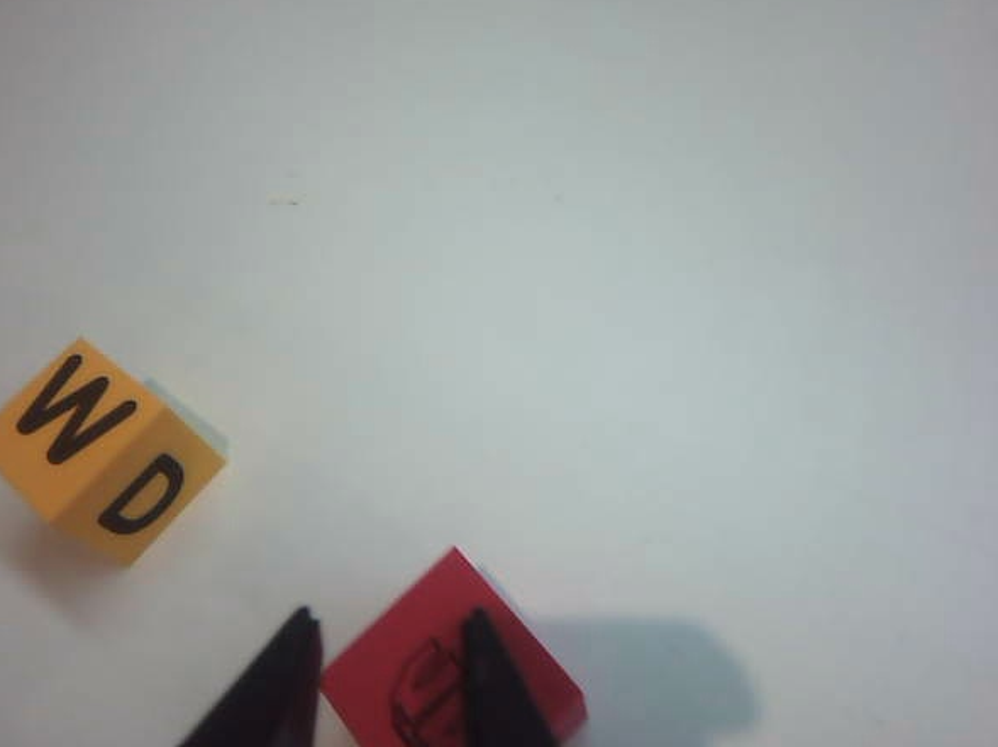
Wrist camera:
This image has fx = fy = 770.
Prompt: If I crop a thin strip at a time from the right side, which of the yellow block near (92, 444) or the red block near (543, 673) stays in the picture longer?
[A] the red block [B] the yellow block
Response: [B]

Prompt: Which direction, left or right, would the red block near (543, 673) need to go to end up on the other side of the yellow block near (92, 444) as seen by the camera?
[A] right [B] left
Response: [B]

